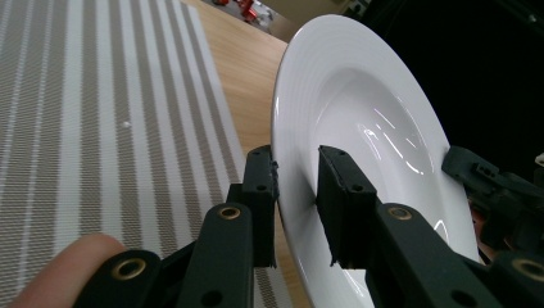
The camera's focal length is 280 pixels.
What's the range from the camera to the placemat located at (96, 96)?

The estimated depth of the placemat located at (96, 96) from the camera is 21.8 cm.

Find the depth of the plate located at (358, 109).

The distance between the lens and the plate located at (358, 109) is 20.1 cm.

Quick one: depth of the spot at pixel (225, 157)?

Seen from the camera, the spot at pixel (225, 157) lies at a depth of 26.5 cm.

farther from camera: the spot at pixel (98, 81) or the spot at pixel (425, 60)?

Depth comparison of the spot at pixel (98, 81) and the spot at pixel (425, 60): the farther is the spot at pixel (425, 60).

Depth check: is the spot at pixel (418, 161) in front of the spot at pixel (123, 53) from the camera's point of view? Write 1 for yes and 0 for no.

1

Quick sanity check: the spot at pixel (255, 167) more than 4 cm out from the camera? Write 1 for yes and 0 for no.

1

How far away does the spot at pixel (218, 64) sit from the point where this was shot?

The spot at pixel (218, 64) lies at roughly 35.1 cm from the camera.

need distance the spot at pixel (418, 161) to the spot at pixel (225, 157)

Measured point to point, the spot at pixel (418, 161) and the spot at pixel (225, 157) are 16.7 cm apart.

